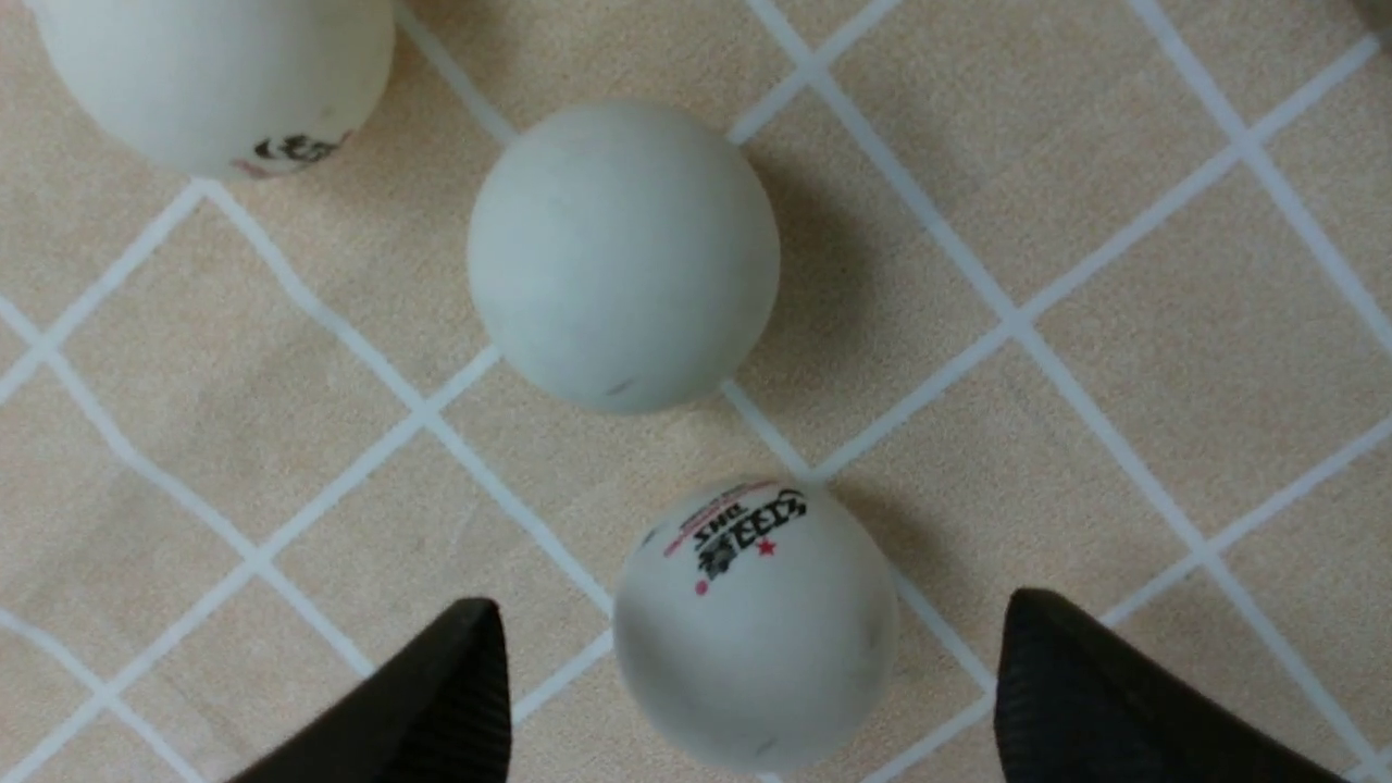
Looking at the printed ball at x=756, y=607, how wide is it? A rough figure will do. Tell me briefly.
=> Around 38 millimetres, I'd say.
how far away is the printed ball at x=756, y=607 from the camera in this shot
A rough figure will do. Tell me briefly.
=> It's 122 millimetres away.
